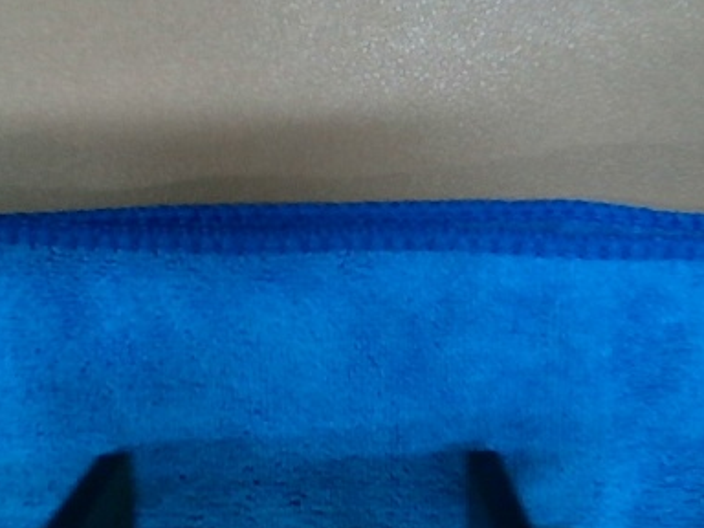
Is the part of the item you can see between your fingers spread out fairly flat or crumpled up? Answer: The part I can see is spread out fairly flat.
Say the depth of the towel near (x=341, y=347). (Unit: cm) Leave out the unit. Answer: 14
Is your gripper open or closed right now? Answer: My gripper is open.
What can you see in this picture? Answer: A bright blue cloth with a darker blue stitched edge lies on a smooth beige surface, with two dark gripper fingertips at the bottom of the view.
